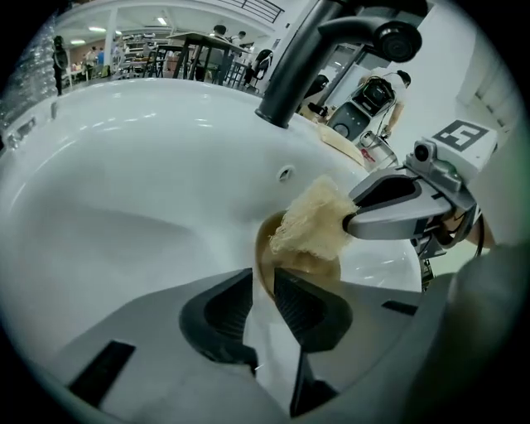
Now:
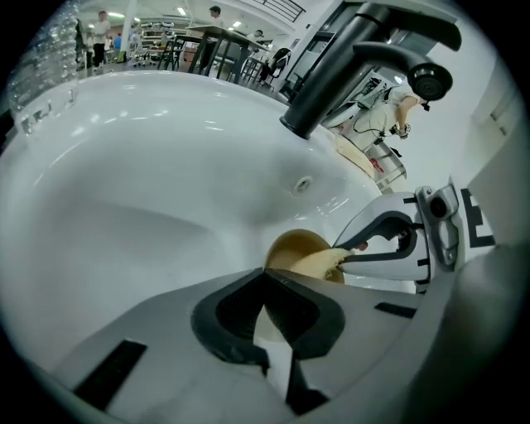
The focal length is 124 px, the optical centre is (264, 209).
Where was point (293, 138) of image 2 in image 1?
[270, 128]
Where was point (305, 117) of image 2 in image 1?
[279, 106]
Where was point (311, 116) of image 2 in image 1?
[286, 104]
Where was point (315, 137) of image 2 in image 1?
[294, 127]
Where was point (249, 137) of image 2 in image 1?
[224, 130]
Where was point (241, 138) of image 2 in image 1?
[215, 133]
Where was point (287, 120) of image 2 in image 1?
[263, 111]
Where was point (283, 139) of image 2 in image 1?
[260, 130]
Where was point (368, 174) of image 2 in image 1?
[357, 161]
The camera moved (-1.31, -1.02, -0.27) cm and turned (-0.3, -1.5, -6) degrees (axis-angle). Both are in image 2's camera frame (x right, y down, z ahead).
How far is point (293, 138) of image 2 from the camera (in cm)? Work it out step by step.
Same point in image 1: (270, 128)
Lens distortion: too large to triangulate
Estimated depth ~ 13.0 cm
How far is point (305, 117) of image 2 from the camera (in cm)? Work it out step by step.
Same point in image 1: (279, 106)
Lens distortion: too large to triangulate
Estimated depth ~ 11.6 cm
